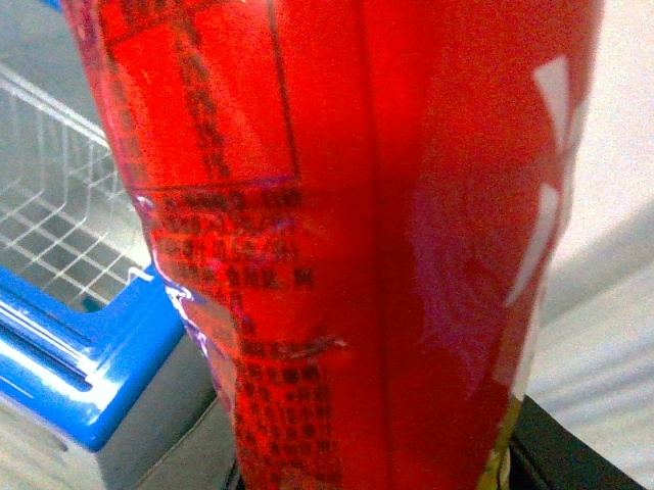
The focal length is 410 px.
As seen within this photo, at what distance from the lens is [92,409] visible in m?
0.250

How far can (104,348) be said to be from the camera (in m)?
0.275

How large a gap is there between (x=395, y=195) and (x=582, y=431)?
1.824 ft

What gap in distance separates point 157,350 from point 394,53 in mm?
275

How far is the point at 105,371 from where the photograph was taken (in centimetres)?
26.6

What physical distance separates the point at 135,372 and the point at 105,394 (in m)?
0.022

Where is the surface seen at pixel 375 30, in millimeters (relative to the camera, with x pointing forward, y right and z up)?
(62, 7, 34)

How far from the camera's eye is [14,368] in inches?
9.77

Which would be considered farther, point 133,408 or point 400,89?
point 133,408

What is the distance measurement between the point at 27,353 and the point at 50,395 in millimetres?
32

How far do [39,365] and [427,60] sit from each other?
292mm

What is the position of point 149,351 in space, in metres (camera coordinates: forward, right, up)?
(0.282, -0.124, -0.071)

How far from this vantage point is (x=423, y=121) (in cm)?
6.7

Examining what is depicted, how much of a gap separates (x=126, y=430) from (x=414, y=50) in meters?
0.297

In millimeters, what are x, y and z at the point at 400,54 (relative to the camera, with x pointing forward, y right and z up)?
(63, 11, 31)

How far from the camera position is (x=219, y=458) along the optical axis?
0.065 metres

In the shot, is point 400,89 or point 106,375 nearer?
point 400,89

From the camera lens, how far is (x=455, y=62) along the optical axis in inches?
2.66

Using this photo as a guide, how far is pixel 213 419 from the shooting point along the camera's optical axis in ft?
0.241

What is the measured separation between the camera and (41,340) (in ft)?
0.867
